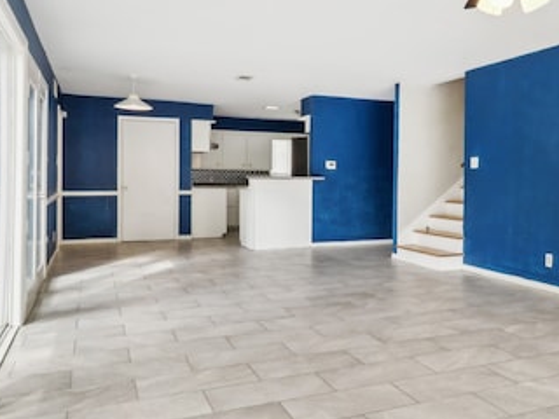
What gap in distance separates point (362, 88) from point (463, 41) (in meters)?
2.90

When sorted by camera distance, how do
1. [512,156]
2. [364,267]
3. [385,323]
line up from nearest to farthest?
[385,323], [512,156], [364,267]

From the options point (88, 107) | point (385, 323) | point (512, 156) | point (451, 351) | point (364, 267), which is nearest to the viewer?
point (451, 351)

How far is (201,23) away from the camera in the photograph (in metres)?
4.78

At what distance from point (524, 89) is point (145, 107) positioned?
4.97m

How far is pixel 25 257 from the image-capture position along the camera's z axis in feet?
15.1

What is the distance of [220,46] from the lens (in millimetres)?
5577

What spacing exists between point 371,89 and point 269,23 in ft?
11.8

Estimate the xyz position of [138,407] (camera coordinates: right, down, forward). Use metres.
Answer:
(-0.66, 0.96, 2.81)

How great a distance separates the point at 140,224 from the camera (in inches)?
380

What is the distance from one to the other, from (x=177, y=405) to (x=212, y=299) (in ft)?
7.45

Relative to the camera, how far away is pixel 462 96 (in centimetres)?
785

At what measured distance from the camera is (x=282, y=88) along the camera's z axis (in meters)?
7.97

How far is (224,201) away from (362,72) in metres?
4.22

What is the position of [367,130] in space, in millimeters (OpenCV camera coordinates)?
(1507, -1347, 8727)

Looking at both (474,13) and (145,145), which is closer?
(474,13)

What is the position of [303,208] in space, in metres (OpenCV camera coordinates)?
(0.41, -0.03, 8.50)

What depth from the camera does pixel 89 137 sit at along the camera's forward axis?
942 cm

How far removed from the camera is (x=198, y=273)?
6.42 m

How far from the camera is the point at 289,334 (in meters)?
3.92

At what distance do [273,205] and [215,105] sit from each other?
2.93m

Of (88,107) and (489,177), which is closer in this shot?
(489,177)
